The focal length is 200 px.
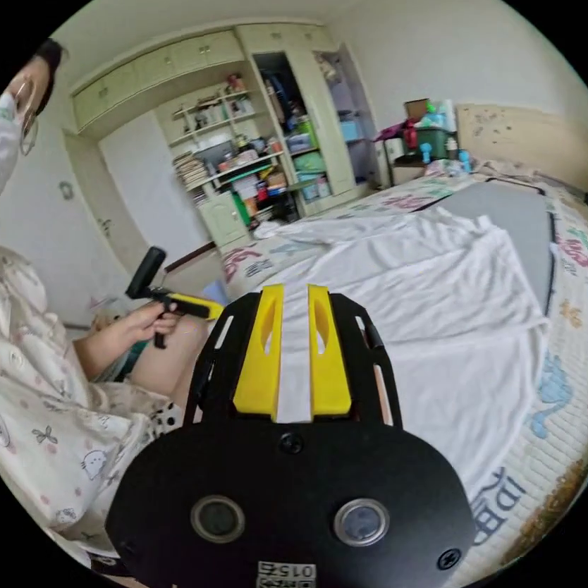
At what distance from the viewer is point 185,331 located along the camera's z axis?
0.544 meters

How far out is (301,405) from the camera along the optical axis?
30.8 cm

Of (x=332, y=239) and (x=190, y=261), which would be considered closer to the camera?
(x=332, y=239)

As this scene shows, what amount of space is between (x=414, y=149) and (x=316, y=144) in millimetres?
1542

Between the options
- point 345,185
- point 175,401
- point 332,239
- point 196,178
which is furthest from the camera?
point 345,185

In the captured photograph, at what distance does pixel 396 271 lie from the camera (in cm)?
48.2

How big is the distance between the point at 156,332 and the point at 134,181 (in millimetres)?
3636

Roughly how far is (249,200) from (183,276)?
1.686 meters

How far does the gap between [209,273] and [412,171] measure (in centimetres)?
296.2

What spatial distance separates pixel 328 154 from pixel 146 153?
306.1cm

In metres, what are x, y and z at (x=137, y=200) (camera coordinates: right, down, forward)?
(-2.686, -1.603, 2.581)

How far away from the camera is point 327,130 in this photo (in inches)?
101.64

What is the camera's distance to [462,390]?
220mm

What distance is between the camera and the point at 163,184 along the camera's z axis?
8.710 feet

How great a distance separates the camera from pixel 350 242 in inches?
27.71

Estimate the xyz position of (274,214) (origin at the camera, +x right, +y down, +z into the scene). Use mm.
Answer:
(-344, -1409, 3383)

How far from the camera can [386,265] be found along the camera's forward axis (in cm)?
52.4

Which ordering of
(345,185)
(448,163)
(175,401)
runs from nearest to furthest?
(175,401) < (448,163) < (345,185)

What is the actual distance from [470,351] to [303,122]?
11.852 feet

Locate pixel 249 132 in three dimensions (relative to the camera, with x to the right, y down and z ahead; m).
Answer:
(-0.755, -2.773, 2.735)

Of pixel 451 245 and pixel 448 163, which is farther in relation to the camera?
pixel 448 163

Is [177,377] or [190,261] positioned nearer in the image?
[177,377]

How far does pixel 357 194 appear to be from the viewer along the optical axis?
3277 mm
